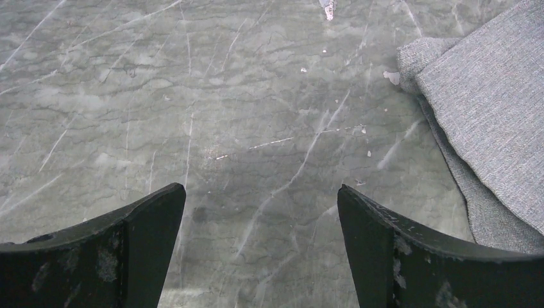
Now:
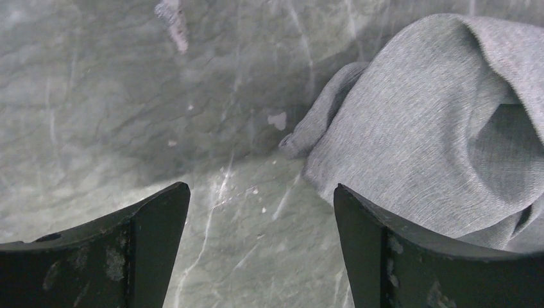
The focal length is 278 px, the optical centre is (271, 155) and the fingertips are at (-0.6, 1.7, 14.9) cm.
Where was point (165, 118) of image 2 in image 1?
[304, 53]
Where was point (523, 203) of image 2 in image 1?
out of view
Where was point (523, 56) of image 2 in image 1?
out of view
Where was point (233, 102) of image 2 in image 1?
[357, 55]
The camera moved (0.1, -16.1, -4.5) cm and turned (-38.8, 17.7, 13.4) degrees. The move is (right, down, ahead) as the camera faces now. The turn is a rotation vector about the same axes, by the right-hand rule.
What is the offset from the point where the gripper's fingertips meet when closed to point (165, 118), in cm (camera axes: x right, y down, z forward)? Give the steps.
In image 1: (304, 53)
Lens distortion: small
Corrected for the turn = (304, 53) rotated by (38.8, -17.7, -13.4) degrees = (120, -317)
Disparity in y = -317 - 118 = -435 px
Pixels from centre = -317 - 155 = -472 px
Depth = (focal length · move down - pixels from centre · move ahead) / disparity = (278 · (-16.1) - (-472) · (-4.5)) / (-435) = (-4475.8 - 2124) / (-435) = -6599.8 / (-435) = 15.2 cm
Right of the camera = (x - centre x) · depth / focal length = (165 - 271) · 15.2 / 278 = -5.8 cm
Down from the camera = (y - centre y) · depth / focal length = (118 - 155) · 15.2 / 278 = -2.0 cm
From the fingertips = (right, down, depth) - fingertips = (-5.8, -2.0, 15.2) - (-0.6, 1.7, 14.9) = (-5.2, -3.7, 0.3) cm
Between the fingers? no
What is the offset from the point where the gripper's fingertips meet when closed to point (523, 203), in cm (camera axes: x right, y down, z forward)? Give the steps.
In image 1: out of view, so can't triangulate
Depth ≈ 17.0 cm
Right of the camera ≈ 15.6 cm
Down from the camera ≈ 2.9 cm
From the fingertips = (right, down, depth) - fingertips = (15.6, 2.9, 17.0) - (-0.6, 1.7, 14.9) = (16.2, 1.2, 2.1) cm
Between the fingers? no
